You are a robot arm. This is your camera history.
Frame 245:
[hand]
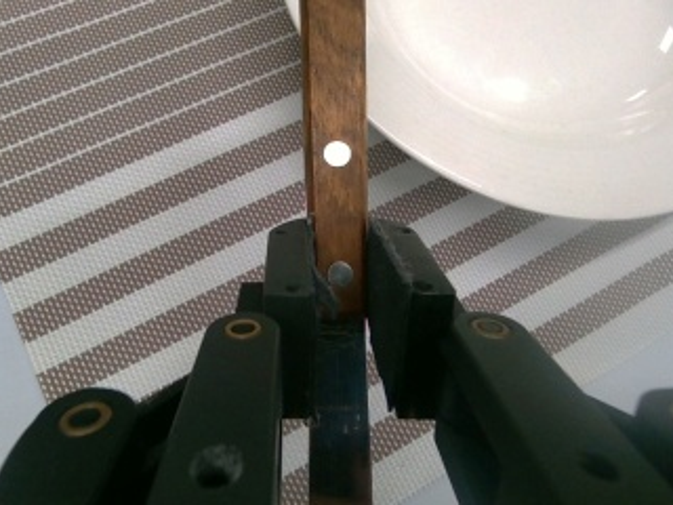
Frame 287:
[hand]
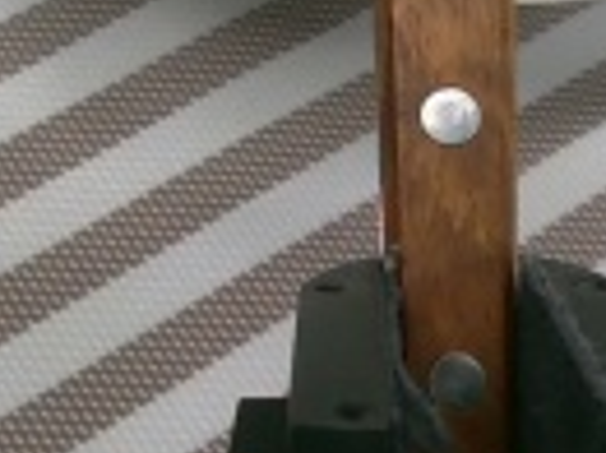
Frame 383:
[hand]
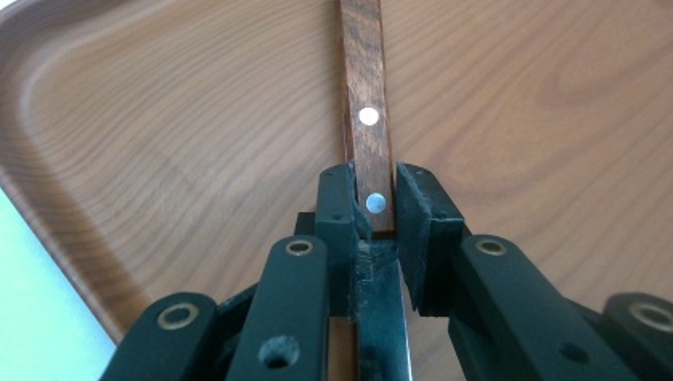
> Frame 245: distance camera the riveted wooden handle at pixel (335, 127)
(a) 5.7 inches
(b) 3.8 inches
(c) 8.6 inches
b
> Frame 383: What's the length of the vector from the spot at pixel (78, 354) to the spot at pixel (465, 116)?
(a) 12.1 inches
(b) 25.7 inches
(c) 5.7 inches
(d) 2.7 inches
c
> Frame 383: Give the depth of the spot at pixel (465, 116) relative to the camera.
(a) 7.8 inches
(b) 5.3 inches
b
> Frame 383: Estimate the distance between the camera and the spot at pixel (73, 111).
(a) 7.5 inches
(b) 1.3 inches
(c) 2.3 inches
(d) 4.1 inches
d
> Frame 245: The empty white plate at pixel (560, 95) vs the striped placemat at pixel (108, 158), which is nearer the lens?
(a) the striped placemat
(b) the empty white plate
a
